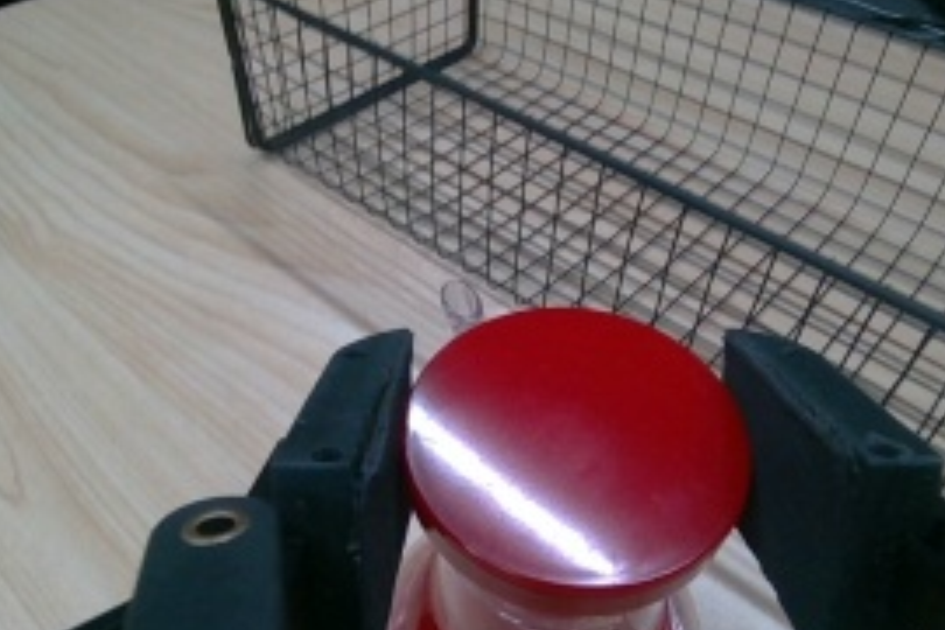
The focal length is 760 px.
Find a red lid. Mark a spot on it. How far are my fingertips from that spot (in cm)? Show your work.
Where the fingertips would meet: at (555, 380), depth ≈ 11.2 cm
Red lid: at (575, 425), depth ≈ 8.1 cm
Ahead = object depth - fingertip depth = 8.1 - 11.2 = -3.1 cm
Right of the fingertips ≈ 0.0 cm
Down from the fingertips ≈ 0.3 cm
Total distance = √(ahead² + right² + down²) = √((-3.1)² + 0.0² + 0.3²) = 3.1 cm
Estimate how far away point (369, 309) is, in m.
0.28
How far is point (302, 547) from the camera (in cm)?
6.8
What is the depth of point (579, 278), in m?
0.29
